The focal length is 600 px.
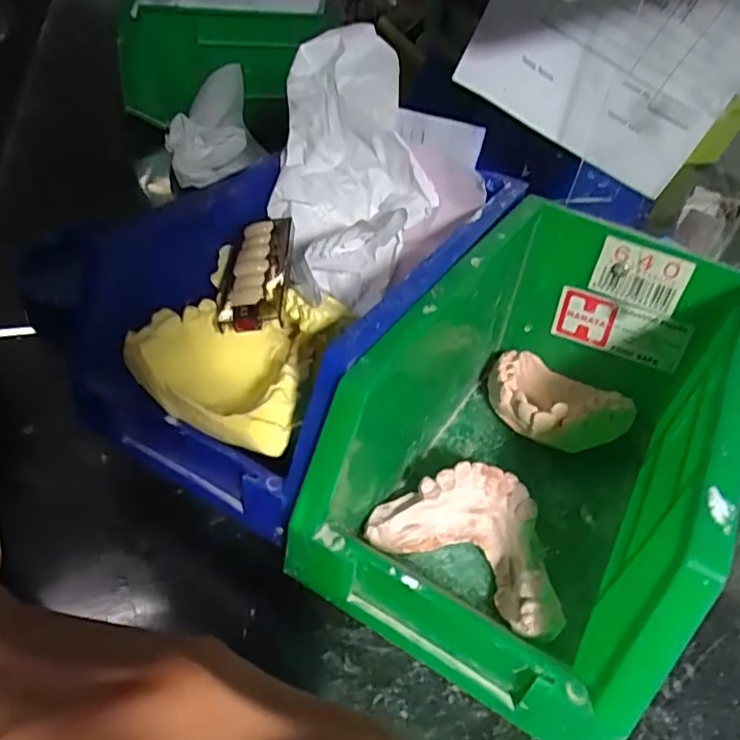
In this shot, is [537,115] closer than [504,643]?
No

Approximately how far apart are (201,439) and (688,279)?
195 millimetres

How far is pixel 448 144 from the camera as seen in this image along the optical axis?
0.833ft

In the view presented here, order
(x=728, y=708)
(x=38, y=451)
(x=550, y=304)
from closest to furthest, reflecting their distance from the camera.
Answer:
1. (x=728, y=708)
2. (x=38, y=451)
3. (x=550, y=304)

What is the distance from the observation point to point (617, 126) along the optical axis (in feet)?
0.854

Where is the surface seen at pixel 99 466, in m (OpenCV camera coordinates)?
(-0.107, 0.038, 0.237)

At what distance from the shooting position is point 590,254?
9.99 inches

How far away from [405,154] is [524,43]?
6.7cm

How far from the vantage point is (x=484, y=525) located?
0.219m

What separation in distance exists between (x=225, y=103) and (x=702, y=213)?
0.332 metres

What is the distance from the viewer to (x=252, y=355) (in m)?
0.220

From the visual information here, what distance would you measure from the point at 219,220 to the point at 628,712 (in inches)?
8.26

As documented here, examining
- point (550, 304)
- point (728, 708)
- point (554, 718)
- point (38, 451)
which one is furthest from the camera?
point (550, 304)

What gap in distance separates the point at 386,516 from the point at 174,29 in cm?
45.1

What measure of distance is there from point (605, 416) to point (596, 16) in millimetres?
163

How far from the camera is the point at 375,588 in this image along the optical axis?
0.176 m

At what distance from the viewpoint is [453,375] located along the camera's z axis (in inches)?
9.67

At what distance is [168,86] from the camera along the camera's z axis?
617 millimetres

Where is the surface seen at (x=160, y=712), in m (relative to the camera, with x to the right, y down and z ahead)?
(-0.032, 0.053, 0.092)

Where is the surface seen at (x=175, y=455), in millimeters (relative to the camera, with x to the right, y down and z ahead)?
(-67, 29, 206)

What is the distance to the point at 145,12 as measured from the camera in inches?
17.99

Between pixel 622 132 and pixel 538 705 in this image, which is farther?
pixel 622 132

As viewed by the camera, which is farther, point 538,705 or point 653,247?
point 653,247
